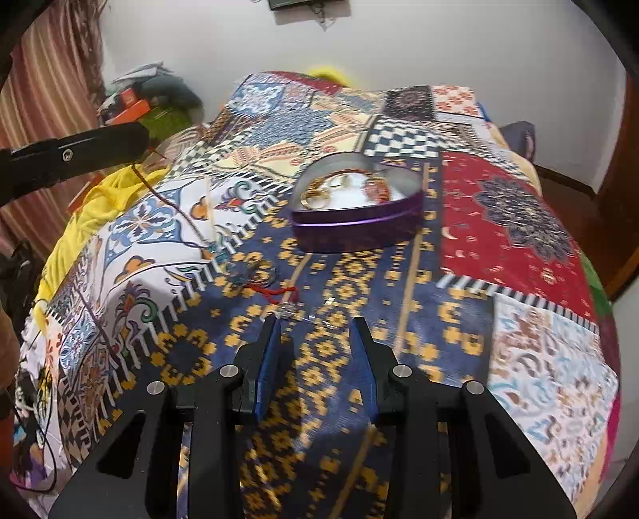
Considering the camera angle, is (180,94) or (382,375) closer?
(382,375)

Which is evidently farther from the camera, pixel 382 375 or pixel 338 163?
pixel 338 163

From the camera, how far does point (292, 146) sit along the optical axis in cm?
27.5

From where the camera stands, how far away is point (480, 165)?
0.695ft

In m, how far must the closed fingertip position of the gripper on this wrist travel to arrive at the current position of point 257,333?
0.034

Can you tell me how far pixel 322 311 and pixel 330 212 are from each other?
0.060 m

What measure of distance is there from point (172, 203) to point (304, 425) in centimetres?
22.6

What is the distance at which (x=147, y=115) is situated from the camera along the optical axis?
1.090m

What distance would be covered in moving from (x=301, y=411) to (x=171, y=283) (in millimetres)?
118

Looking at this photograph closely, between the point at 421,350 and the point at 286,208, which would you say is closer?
the point at 421,350

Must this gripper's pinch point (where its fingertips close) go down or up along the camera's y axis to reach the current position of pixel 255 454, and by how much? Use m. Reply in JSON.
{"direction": "down", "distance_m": 0.050}

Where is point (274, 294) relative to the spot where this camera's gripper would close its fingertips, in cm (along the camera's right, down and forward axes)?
(-2.5, -1.7, 2.6)

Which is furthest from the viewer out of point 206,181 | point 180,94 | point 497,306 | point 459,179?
point 180,94

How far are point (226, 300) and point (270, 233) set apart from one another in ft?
0.225

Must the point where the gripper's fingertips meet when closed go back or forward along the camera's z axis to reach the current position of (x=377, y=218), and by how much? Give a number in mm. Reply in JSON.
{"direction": "forward", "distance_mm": 20}

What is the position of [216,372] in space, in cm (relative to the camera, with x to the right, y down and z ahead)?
(-3.3, 3.8, 7.6)

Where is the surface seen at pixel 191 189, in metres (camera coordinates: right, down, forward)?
(-0.126, -0.079, 0.231)

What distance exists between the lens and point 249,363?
0.084m

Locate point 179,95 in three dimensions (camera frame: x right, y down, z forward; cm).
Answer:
(-88.9, -113.9, 119.6)

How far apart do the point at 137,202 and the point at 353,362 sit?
0.834 feet

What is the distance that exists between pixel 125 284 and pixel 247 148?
0.237 metres

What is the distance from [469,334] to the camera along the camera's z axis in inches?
4.15

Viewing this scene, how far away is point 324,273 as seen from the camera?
15.7cm

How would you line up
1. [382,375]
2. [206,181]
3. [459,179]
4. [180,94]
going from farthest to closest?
[180,94]
[206,181]
[459,179]
[382,375]

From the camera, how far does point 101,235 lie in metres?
0.189

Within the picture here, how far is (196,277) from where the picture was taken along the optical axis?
164 millimetres

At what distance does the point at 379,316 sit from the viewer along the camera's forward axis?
0.129 m
